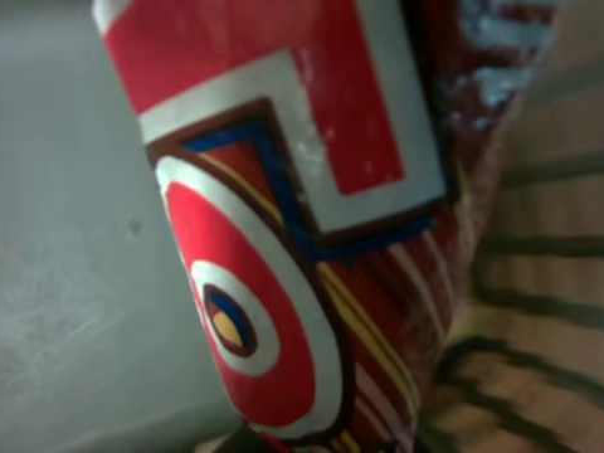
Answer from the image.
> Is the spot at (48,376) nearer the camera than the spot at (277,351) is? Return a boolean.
false
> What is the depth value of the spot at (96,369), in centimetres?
about 21.5 cm
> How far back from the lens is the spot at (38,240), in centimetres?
about 21.0 cm
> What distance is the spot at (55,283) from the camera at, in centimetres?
about 21.2 cm
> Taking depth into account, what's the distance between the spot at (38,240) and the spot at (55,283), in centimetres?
about 2.3 cm
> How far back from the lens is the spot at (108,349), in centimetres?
about 21.6 cm
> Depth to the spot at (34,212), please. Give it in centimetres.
about 21.0 cm
